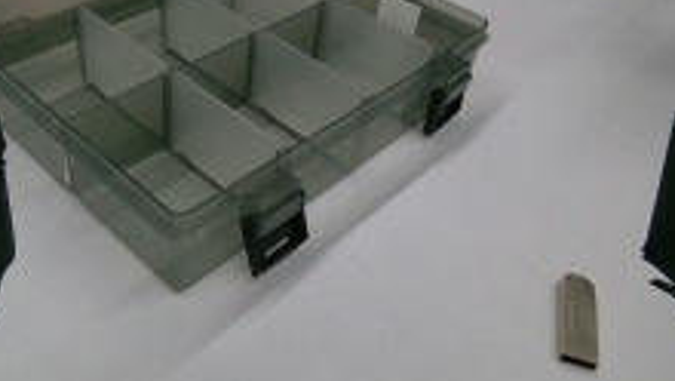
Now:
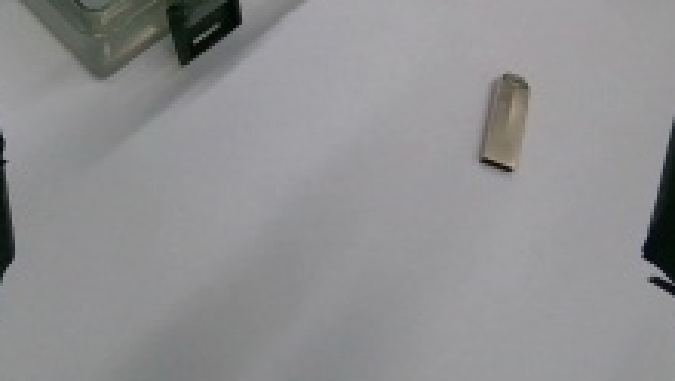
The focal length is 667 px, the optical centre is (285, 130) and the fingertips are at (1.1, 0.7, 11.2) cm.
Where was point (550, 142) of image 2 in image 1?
[629, 339]
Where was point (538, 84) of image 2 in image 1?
[602, 284]
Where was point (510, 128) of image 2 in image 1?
[582, 325]
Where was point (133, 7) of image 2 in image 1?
[213, 213]
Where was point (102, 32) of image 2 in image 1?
[188, 235]
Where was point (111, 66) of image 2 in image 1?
[188, 281]
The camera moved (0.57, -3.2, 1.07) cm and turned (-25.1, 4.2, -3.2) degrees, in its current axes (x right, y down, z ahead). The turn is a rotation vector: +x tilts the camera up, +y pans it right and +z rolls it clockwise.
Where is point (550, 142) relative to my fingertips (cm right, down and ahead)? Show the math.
Match in image 1: (629, 339)
Lens distortion: small
Corrected for the turn = (629, 339) rotated by (25.1, -4.2, 3.2) degrees = (553, 54)
Parallax in y = 54 - 142 = -88 px
Pixels from centre = 54 - 130 = -76 px
Depth = (focal length * move down - pixels from centre * move ahead) / parallax = (667 * (-3.2) - (-76) * 1.07) / (-88) = (-2134.4 - (-81.32)) / (-88) = -2053.08 / (-88) = 23.3 cm
Right of the camera = (x - centre x) * depth / focal length = (550 - 285) * 23.3 / 667 = 9.3 cm
Down from the camera = (y - centre y) * depth / focal length = (142 - 130) * 23.3 / 667 = 0.4 cm
From the fingertips = (right, down, depth) - fingertips = (9.3, 0.4, 23.3) - (1.1, 0.7, 11.2) = (8.2, -0.3, 12.1) cm
Is that point where the fingertips would close? no
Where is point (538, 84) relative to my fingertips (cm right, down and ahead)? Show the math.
Match in image 1: (602, 284)
Lens distortion: small
Corrected for the turn = (602, 284) rotated by (25.1, -4.2, 3.2) degrees = (541, 3)
Parallax in y = 3 - 84 = -81 px
Pixels from centre = 3 - 130 = -127 px
Depth = (focal length * move down - pixels from centre * move ahead) / parallax = (667 * (-3.2) - (-127) * 1.07) / (-81) = (-2134.4 - (-135.89)) / (-81) = -1998.51 / (-81) = 24.7 cm
Right of the camera = (x - centre x) * depth / focal length = (538 - 285) * 24.7 / 667 = 9.4 cm
Down from the camera = (y - centre y) * depth / focal length = (84 - 130) * 24.7 / 667 = -1.7 cm
From the fingertips = (right, down, depth) - fingertips = (9.4, -1.7, 24.7) - (1.1, 0.7, 11.2) = (8.3, -2.4, 13.5) cm
Is that point where the fingertips would close? no
